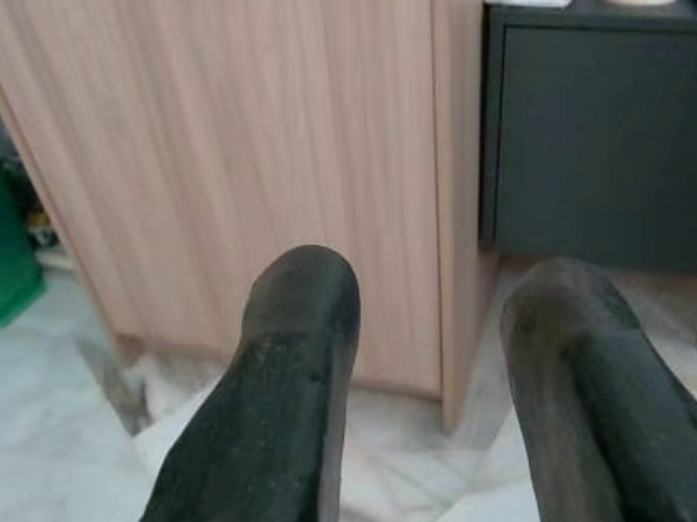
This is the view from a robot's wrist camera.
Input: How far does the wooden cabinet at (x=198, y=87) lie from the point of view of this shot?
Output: 0.744 metres.
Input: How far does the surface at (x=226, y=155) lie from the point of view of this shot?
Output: 0.795 metres.
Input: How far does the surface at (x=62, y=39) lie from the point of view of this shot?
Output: 0.766 metres.
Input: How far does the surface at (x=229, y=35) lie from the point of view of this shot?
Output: 0.688 metres.
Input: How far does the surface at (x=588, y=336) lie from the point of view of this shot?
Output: 0.076 metres.
